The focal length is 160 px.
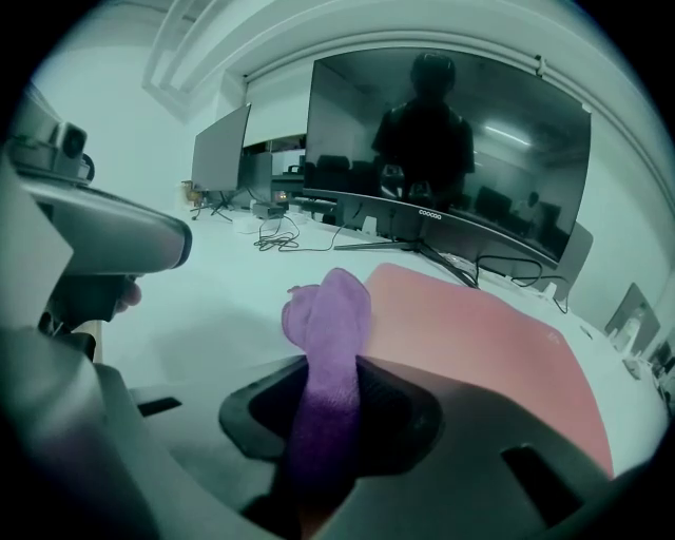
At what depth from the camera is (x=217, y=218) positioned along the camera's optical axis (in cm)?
53.4

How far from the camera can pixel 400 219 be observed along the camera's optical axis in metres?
0.416

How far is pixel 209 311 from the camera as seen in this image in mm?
154

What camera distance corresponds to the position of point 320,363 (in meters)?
0.084

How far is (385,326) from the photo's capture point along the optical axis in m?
0.161

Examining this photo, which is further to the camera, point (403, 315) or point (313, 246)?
point (313, 246)

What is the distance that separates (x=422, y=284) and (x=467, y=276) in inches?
4.90

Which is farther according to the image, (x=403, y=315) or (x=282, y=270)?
(x=282, y=270)

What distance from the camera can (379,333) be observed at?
5.97 inches

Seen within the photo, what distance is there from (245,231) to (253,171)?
0.396 meters

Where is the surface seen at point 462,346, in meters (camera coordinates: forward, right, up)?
(0.140, 0.137, -0.078)

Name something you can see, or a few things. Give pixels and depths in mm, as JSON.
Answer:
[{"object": "cloth", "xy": [329, 317], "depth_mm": 105}]

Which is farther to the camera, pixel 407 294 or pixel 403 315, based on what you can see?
pixel 407 294

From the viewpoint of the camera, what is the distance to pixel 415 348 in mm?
138

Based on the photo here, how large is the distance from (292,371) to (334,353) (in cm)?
2.6

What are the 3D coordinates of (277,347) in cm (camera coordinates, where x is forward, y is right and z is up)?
(13.2, -5.4, -6.5)

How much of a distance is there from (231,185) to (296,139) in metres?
0.490

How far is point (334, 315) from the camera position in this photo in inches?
4.16
